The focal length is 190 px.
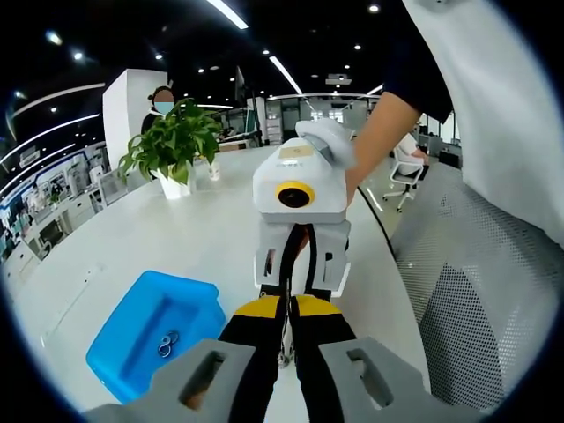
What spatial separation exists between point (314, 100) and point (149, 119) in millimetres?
5149

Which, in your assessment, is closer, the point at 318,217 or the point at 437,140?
the point at 318,217

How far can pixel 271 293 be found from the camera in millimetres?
147

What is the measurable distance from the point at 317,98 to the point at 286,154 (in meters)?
6.026

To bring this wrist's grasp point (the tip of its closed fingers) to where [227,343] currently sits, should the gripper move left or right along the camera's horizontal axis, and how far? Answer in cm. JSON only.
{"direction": "left", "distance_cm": 2.6}

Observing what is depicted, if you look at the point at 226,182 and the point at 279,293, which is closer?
the point at 279,293

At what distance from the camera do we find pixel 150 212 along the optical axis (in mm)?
504

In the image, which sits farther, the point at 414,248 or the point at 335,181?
the point at 414,248

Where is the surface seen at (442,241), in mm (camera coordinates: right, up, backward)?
(210, -38, -181)

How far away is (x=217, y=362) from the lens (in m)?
0.048

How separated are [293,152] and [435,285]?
236 millimetres

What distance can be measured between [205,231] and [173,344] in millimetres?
259

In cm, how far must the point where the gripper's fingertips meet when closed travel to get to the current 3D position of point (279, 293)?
3.3

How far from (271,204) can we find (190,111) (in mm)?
575

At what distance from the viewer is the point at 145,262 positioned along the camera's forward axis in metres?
0.282

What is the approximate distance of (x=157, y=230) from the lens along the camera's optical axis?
392 millimetres

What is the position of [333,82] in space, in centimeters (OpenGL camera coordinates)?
(143.5, 392.8, -446.1)

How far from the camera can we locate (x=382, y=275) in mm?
225

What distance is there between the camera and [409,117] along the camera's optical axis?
19.7 cm

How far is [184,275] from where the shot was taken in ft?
0.837

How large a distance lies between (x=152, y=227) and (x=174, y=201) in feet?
0.620

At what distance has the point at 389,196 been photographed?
221.6 centimetres

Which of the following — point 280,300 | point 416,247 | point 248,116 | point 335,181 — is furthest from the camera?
point 248,116

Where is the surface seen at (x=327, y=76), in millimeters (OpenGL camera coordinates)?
(1196, 3937, -4204)

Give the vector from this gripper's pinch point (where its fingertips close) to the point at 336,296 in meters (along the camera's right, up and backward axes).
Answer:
(0.037, -0.009, -0.021)

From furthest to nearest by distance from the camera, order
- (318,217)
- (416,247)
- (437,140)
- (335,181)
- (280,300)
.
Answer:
(437,140)
(416,247)
(318,217)
(335,181)
(280,300)

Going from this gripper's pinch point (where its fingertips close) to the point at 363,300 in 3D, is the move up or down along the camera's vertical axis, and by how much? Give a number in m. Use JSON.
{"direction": "down", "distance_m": 0.047}
